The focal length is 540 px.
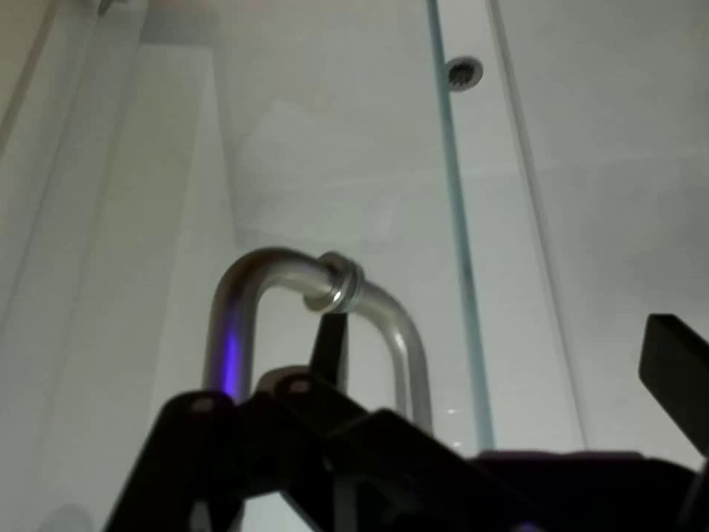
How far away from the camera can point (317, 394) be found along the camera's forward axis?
0.11m

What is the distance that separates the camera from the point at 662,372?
143 millimetres

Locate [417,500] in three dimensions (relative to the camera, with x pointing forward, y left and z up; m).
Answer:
(0.078, -0.009, -0.034)

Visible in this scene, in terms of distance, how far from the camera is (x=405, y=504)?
80mm

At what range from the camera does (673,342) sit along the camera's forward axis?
0.449ft

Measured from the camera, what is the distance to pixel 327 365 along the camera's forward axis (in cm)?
12.8

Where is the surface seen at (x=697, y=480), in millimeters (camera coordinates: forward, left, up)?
(76, -50, -32)

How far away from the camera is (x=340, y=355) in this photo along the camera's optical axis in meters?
0.13

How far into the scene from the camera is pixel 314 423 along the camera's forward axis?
0.344 ft

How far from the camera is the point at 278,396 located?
0.376 feet

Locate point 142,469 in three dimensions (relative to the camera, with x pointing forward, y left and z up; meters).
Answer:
(0.093, 0.035, -0.034)

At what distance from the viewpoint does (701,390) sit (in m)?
0.12
